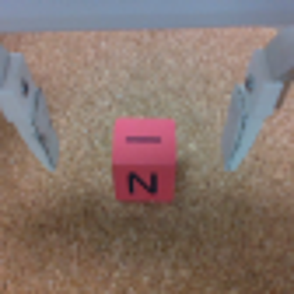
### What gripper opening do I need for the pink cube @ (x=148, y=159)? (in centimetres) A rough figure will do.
3

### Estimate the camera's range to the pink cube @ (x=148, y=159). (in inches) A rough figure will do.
7

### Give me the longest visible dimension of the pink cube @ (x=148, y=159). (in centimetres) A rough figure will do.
4

